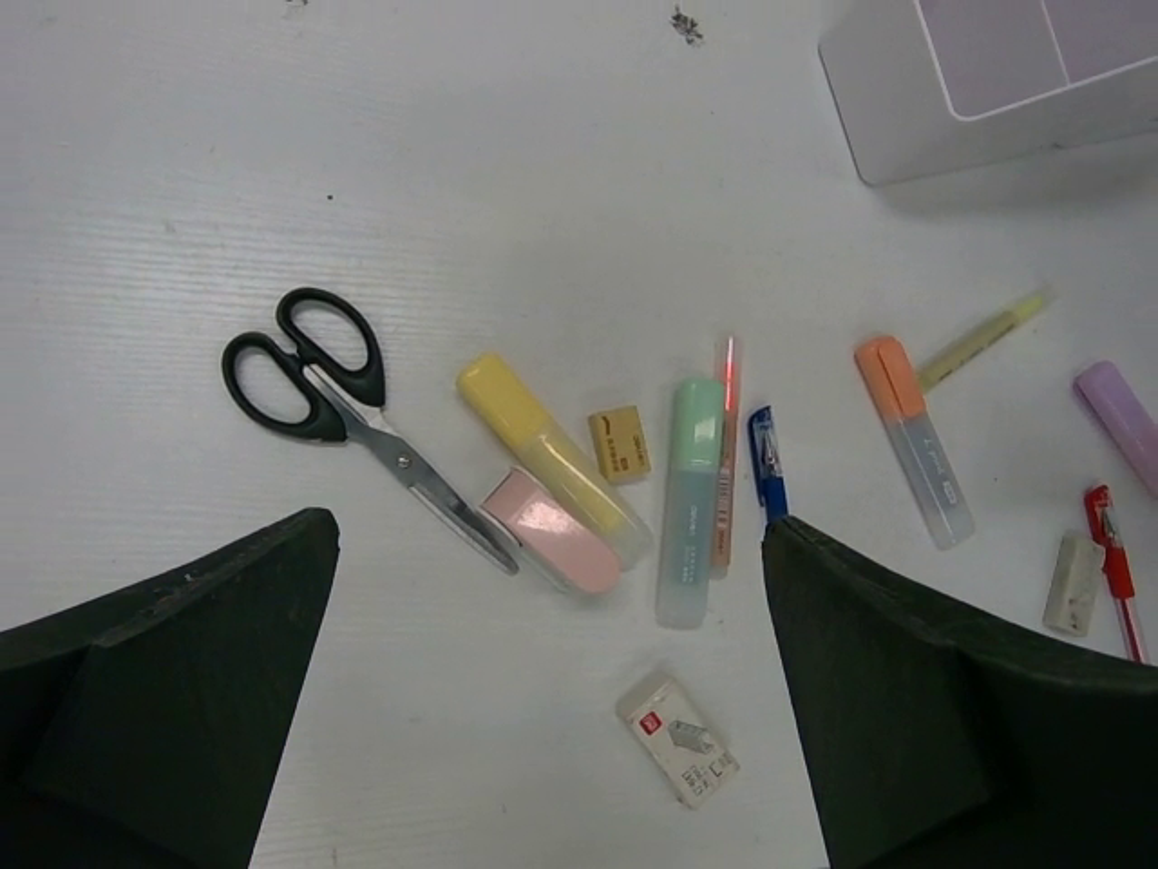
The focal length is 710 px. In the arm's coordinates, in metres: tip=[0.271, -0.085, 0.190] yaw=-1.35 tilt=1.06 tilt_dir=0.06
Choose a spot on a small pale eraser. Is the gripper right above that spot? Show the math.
Small pale eraser: at (1072, 583)
Where the gripper would land: (448, 540)
Gap right in the image ≈ 0.344 m
Gap up in the image ≈ -0.020 m
Image right, in the arm's axes = (cos(yaw), sin(yaw)) = (cos(-1.35), sin(-1.35)) = (0.219, -0.976)
Image up, in the arm's axes = (-sin(yaw), cos(yaw)) = (0.976, 0.219)
Move = gap right * image right + gap up * image up = 0.344 * (0.219, -0.976) + (-0.020) * (0.976, 0.219) = (0.056, -0.340) m
Goal = tip + move = (0.271, -0.085) + (0.056, -0.340) = (0.327, -0.425) m
Length of the move = sqrt(0.056^2 + (-0.340)^2) = 0.345 m
Lined up (within 0.02 m)? 0.345 >= 0.02, so no
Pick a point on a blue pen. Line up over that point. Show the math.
Blue pen: at (769, 467)
Where the gripper would land: (448, 540)
Gap right in the image ≈ 0.157 m
Gap up in the image ≈ 0.038 m
Image right, in the arm's axes = (cos(yaw), sin(yaw)) = (cos(-1.35), sin(-1.35)) = (0.219, -0.976)
Image up, in the arm's axes = (-sin(yaw), cos(yaw)) = (0.976, 0.219)
Move = gap right * image right + gap up * image up = 0.157 * (0.219, -0.976) + 0.038 * (0.976, 0.219) = (0.071, -0.145) m
Goal = tip + move = (0.271, -0.085) + (0.071, -0.145) = (0.342, -0.230) m
Length of the move = sqrt(0.071^2 + (-0.145)^2) = 0.161 m
Lined up to begin with (within 0.02 m)? 0.161 >= 0.02, so no
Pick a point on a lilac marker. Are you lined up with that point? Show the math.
Lilac marker: at (1119, 415)
Where the gripper would land: (448, 540)
Gap right in the image ≈ 0.382 m
Gap up in the image ≈ 0.076 m
Image right, in the arm's axes = (cos(yaw), sin(yaw)) = (cos(-1.35), sin(-1.35)) = (0.219, -0.976)
Image up, in the arm's axes = (-sin(yaw), cos(yaw)) = (0.976, 0.219)
Move = gap right * image right + gap up * image up = 0.382 * (0.219, -0.976) + 0.076 * (0.976, 0.219) = (0.158, -0.356) m
Goal = tip + move = (0.271, -0.085) + (0.158, -0.356) = (0.429, -0.441) m
Length of the move = sqrt(0.158^2 + (-0.356)^2) = 0.389 m
Lined up (within 0.02 m)? 0.389 >= 0.02, so no
